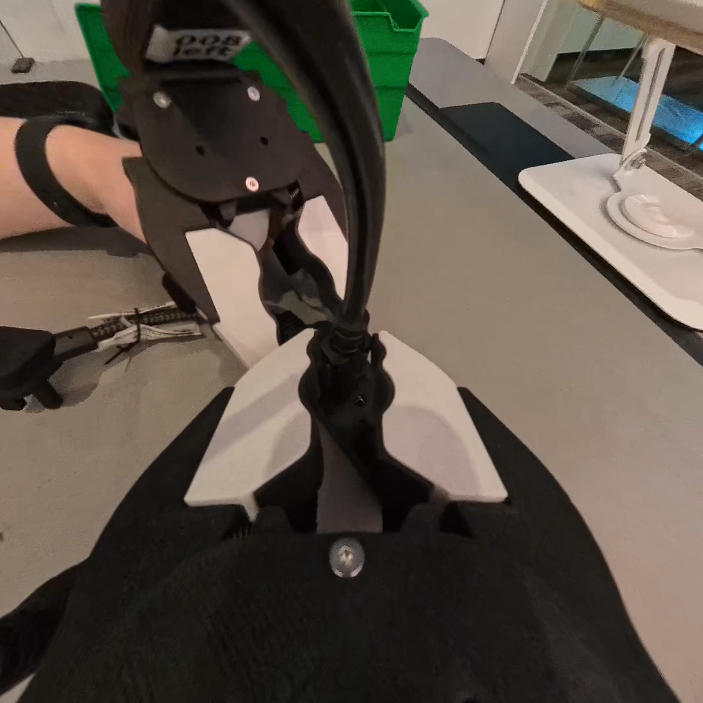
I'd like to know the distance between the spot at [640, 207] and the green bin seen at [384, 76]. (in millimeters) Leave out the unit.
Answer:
277
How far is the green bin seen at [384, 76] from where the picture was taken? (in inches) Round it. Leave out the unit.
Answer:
11
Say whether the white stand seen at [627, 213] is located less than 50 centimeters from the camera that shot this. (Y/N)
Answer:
Y
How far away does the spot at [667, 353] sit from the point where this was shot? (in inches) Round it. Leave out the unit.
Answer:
8
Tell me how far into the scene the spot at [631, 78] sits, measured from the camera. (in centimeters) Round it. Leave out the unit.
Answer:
263
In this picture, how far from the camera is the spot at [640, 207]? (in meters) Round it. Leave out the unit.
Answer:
0.28
